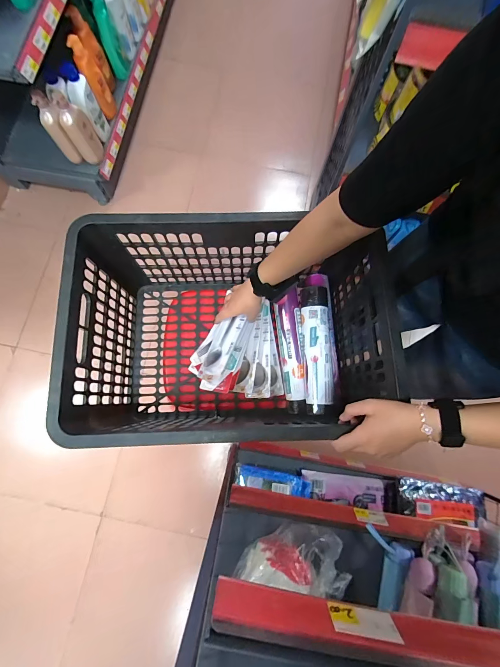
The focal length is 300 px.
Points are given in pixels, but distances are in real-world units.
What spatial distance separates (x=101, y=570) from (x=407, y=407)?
121.7 centimetres

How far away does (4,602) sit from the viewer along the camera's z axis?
0.985 m

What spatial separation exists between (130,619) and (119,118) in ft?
6.140

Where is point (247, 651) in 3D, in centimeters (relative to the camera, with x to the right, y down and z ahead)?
(-0.2, 26.1, 24.4)

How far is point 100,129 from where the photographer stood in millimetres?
1117

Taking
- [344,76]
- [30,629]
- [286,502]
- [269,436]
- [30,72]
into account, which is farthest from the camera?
[344,76]

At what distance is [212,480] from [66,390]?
0.913 m

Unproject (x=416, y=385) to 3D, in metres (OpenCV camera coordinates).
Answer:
(0.347, 0.109, 0.621)

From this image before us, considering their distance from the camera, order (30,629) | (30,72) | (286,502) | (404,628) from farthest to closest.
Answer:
(30,629), (30,72), (286,502), (404,628)

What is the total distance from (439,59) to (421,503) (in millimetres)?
1013

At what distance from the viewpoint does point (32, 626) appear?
0.980 m

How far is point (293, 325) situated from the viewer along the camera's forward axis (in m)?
0.613

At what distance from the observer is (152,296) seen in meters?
0.701

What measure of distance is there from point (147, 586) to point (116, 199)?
1.515m

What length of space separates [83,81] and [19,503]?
1450mm

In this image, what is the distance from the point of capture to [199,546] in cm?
103.0

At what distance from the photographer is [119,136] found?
3.964 feet

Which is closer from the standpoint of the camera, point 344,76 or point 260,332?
point 260,332

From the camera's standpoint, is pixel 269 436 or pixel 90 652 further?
pixel 90 652

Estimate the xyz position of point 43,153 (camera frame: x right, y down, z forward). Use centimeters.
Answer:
(-76.1, -66.1, 109.5)

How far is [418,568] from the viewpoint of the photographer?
0.501m

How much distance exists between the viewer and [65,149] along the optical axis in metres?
1.072

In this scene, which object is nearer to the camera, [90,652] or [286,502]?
[286,502]
